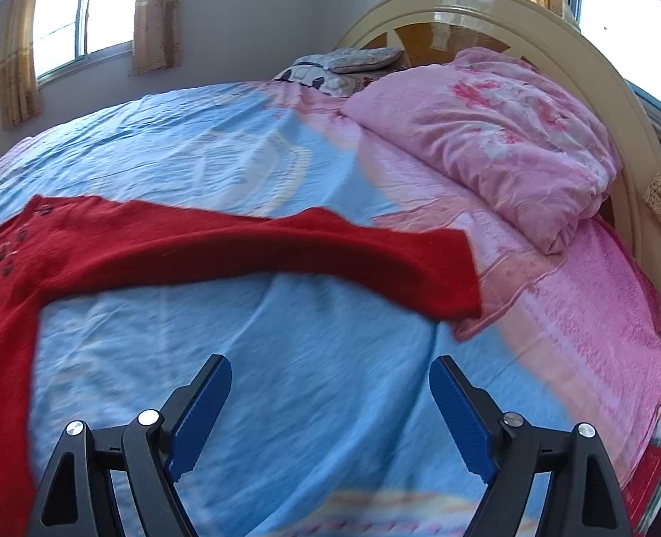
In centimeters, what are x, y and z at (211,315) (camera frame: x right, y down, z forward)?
(-7.7, 3.0, 17.3)

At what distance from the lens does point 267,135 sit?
41.4 cm

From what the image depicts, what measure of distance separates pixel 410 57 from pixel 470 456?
3.881ft

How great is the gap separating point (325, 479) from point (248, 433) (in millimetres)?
46

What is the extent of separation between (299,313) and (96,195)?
0.32 metres

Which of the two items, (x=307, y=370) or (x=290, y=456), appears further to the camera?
(x=307, y=370)

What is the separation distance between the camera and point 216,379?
9.3 cm

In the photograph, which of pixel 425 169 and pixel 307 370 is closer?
pixel 307 370

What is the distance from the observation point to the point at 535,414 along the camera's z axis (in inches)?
5.53

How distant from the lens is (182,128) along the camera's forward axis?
0.47 meters

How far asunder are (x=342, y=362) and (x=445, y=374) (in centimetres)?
7.8

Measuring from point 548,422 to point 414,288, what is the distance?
0.470ft

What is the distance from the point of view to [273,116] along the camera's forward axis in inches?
21.35

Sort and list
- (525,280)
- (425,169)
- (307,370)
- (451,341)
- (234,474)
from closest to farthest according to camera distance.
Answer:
(234,474) → (307,370) → (451,341) → (525,280) → (425,169)

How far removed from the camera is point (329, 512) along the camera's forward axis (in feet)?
0.33

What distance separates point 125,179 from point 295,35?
78.34 inches

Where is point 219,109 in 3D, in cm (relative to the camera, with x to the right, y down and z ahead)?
(-27.0, -39.0, 58.8)

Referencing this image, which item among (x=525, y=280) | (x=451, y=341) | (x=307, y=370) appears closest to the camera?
(x=307, y=370)

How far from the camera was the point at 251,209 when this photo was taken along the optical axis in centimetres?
27.2

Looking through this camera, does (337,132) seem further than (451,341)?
Yes

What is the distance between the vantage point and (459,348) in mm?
183

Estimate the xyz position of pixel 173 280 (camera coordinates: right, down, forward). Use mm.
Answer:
(-115, 8, 189)

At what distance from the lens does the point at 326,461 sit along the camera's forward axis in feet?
0.39
